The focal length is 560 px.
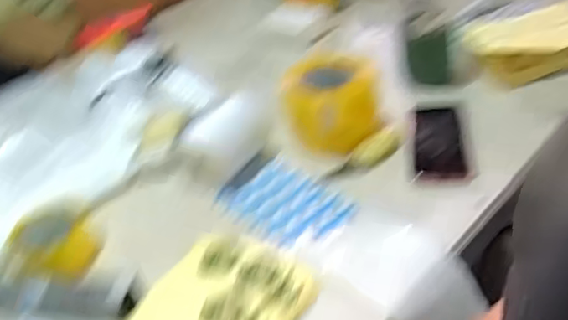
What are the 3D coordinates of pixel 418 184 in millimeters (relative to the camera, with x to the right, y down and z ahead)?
(168, 31, 696)

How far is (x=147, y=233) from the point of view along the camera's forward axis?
0.707 metres

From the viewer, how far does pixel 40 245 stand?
2.265 ft

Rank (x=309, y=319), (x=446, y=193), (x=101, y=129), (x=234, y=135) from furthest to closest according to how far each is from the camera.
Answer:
(x=101, y=129) → (x=234, y=135) → (x=446, y=193) → (x=309, y=319)

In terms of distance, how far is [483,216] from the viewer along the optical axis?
638 millimetres

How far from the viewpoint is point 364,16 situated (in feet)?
3.552

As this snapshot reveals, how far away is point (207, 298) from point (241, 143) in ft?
0.799

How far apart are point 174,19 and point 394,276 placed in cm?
89.1

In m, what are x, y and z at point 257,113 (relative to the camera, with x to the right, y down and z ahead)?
(-0.037, -0.064, 0.771)

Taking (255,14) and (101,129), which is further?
(255,14)

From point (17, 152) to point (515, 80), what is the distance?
2.495ft

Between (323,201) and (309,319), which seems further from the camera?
(323,201)

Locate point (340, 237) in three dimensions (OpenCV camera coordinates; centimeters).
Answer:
(6.6, 9.0, 65.0)

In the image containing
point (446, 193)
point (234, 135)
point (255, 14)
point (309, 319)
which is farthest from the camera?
point (255, 14)

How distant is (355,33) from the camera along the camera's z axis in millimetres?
1046

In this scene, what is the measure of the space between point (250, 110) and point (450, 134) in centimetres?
38.0

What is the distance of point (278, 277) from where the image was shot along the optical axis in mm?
605

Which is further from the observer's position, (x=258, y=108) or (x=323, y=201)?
(x=258, y=108)

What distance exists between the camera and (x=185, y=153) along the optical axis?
0.757 m

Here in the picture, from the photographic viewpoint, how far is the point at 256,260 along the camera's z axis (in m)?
0.635

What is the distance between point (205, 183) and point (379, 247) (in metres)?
0.253

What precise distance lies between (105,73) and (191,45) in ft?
1.153

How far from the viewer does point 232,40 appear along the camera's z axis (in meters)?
1.340
